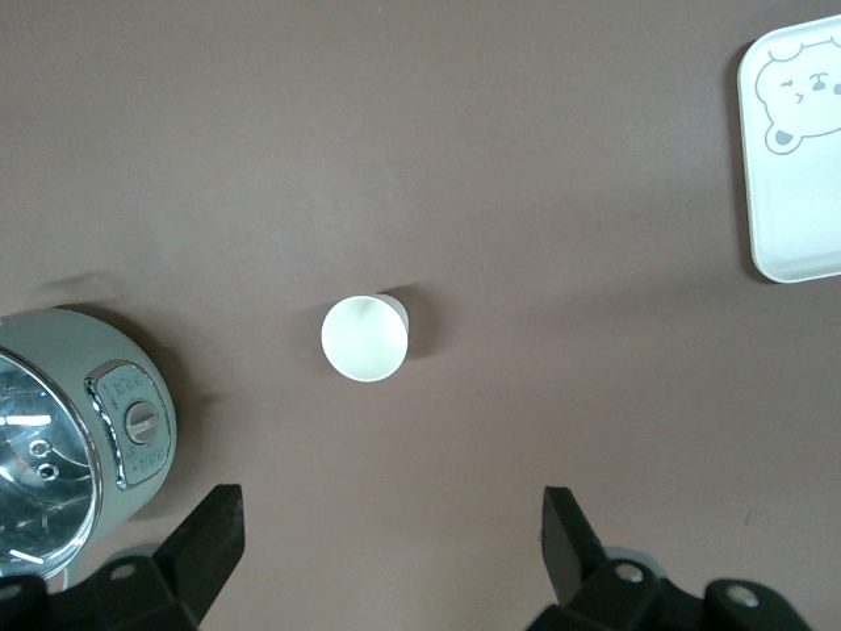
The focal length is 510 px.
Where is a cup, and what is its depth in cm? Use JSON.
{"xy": [365, 327], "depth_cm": 44.8}
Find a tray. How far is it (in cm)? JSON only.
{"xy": [790, 71], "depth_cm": 44.4}
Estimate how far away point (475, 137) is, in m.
0.483
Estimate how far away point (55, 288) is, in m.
0.555
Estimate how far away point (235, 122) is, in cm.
50.2
